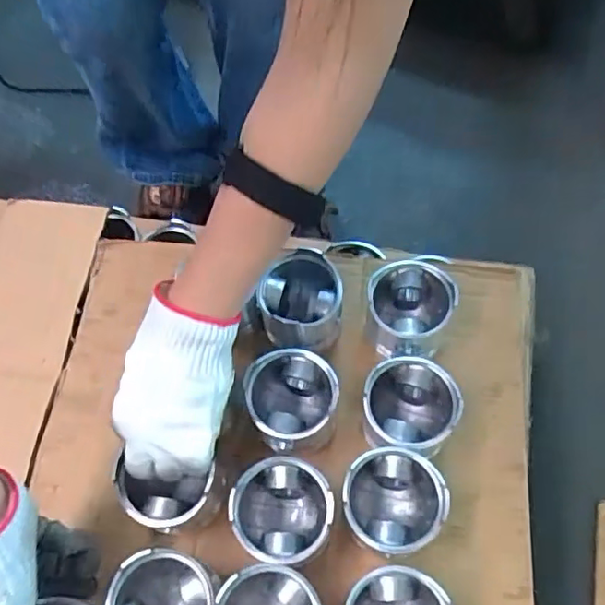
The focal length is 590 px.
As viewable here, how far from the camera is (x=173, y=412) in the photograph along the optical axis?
0.415 meters

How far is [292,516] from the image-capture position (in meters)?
0.483

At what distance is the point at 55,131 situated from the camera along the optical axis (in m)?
1.019

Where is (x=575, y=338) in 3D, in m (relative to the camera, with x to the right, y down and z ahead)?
(0.427, 0.057, 0.920)

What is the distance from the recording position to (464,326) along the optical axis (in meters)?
0.584

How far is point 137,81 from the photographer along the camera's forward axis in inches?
21.91

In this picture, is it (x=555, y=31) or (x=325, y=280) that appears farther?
(x=555, y=31)

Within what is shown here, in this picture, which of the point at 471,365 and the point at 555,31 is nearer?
the point at 471,365

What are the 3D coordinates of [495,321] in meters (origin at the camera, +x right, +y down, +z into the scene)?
(0.193, 0.019, 0.590)

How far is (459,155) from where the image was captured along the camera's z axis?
989mm

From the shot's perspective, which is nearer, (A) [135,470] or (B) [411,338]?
(A) [135,470]

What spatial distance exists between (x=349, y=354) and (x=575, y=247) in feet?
1.872

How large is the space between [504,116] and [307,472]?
2.542 ft

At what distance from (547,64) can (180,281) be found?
2.767 feet

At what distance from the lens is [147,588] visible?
0.453 metres

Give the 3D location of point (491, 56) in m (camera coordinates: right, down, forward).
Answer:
(0.317, -0.413, 0.990)

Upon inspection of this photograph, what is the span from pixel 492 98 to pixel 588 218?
0.256m

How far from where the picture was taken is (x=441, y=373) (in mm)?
475

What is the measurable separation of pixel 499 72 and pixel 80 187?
0.722 m

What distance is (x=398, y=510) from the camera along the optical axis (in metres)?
0.478

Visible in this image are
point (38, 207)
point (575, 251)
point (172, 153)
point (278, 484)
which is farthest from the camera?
point (575, 251)

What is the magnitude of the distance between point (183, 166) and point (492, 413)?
54.2 centimetres

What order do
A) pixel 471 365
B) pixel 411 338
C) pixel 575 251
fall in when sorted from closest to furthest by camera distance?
pixel 411 338
pixel 471 365
pixel 575 251
